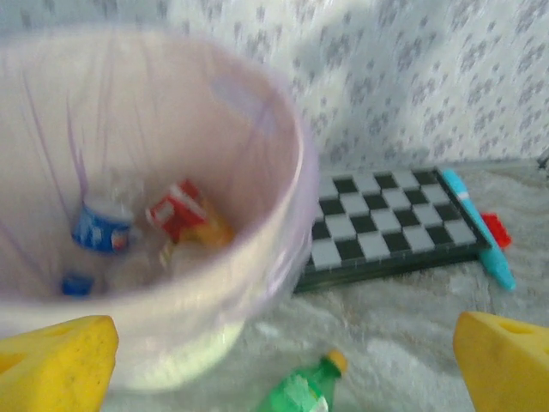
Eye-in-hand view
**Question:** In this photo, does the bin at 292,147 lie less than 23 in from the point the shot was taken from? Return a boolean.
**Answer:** true

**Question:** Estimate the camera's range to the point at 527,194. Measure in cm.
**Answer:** roughly 68.7 cm

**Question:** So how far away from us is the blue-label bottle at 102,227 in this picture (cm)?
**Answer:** roughly 36.6 cm

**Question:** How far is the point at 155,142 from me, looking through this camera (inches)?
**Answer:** roughly 15.2 in

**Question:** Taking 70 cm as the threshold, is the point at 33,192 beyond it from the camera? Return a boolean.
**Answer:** false

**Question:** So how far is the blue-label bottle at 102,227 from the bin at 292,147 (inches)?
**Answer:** roughly 9.8 in

